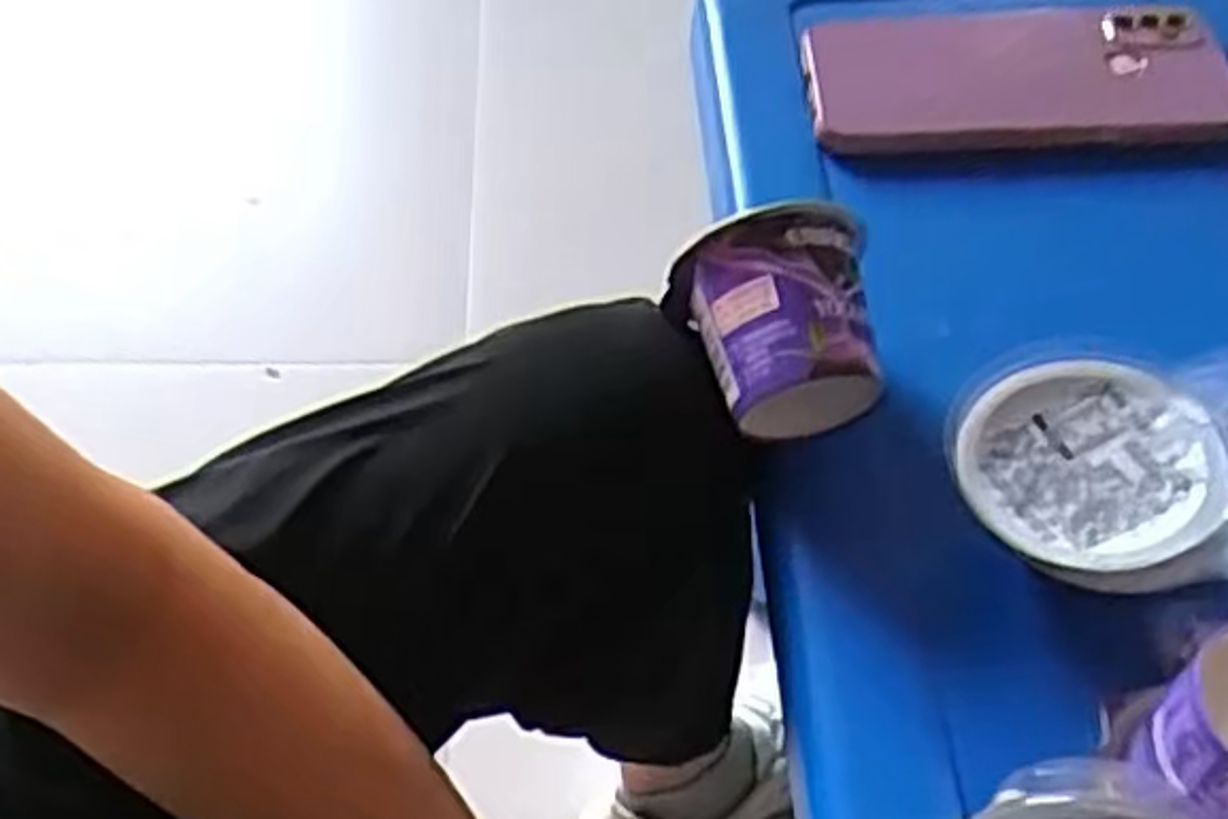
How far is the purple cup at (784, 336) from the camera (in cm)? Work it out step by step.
Edge pixels: (770, 203), (770, 442)
Actual span ~ 8.0 cm
Span in the image = 442 - 203 = 239 px
Focal length ~ 1250 px
Distance = focal length * actual span / span in the image = 1250 * 8.0 / 239 = 41.8 cm
